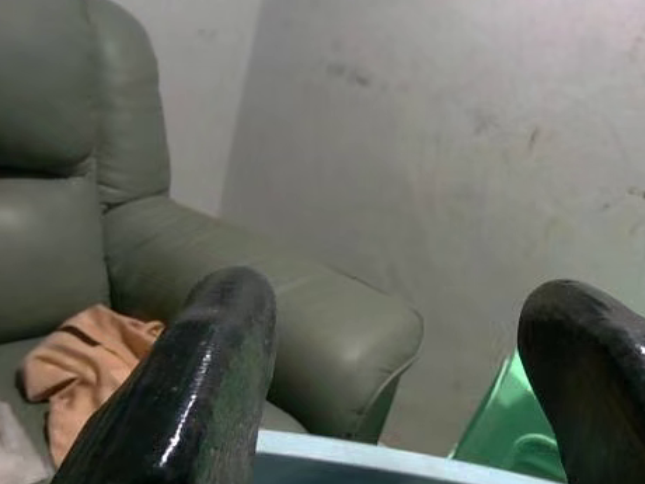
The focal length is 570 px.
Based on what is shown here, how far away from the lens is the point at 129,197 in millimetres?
1038

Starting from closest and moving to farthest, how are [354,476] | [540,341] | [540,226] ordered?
1. [540,341]
2. [354,476]
3. [540,226]

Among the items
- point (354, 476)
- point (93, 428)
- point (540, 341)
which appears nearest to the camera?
point (93, 428)

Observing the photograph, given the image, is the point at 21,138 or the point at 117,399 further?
the point at 21,138

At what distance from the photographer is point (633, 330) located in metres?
0.07

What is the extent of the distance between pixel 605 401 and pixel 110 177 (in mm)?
1036

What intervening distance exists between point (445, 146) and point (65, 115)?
0.70 m

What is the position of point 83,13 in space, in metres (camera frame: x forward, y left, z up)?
(0.976, 0.398, 0.382)

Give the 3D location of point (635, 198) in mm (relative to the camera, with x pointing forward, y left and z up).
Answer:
(944, -541, 76)

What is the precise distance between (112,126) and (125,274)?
0.26 metres

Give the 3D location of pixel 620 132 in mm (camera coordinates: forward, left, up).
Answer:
(952, -517, 190)

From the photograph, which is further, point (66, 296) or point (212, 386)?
point (66, 296)

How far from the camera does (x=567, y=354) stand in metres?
0.08

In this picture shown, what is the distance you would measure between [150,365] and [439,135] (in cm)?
116.1

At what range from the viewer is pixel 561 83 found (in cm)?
100.9

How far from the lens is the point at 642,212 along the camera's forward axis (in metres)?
0.94

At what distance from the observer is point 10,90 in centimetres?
87.3

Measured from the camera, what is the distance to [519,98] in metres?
1.06

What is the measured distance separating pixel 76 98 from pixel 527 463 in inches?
34.55

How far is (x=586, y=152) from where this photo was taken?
990 mm

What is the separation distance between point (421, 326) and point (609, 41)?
0.59 m

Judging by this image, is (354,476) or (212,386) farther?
(354,476)

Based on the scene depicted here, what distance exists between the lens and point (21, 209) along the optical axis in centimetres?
89.6
